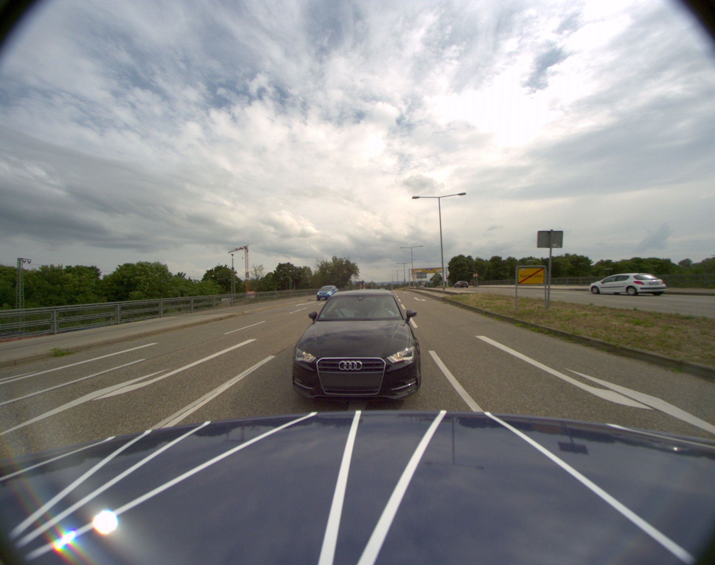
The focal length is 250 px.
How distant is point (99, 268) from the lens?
79.8 metres

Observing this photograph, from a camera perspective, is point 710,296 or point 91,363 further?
point 710,296

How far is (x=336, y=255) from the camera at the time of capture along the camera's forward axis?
236ft

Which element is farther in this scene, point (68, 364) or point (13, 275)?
point (13, 275)

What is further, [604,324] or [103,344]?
[103,344]

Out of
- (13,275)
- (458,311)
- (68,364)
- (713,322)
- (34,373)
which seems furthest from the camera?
(13,275)

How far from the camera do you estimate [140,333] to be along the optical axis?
392 inches

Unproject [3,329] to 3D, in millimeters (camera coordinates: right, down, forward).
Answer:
(-11648, 1440, 8233)

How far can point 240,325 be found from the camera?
11.6 m

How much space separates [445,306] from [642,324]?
31.4 ft

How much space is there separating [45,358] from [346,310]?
27.4ft

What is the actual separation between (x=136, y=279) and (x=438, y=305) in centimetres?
7811

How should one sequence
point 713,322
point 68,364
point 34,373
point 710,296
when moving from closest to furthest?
point 34,373
point 68,364
point 713,322
point 710,296

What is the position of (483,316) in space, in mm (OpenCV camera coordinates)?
(5408, 1324, 10872)

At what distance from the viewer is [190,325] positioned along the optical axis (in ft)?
38.3

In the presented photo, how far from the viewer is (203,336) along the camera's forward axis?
9.29 metres

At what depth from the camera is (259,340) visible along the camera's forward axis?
8.09 m

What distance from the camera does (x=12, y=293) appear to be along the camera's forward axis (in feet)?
187

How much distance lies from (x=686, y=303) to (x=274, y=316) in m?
20.6

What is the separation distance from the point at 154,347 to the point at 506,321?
11736 millimetres

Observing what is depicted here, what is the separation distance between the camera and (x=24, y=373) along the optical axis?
5.94 meters

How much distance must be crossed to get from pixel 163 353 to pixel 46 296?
8224 cm

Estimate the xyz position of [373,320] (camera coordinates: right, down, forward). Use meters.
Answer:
(0.29, 0.72, 5.08)
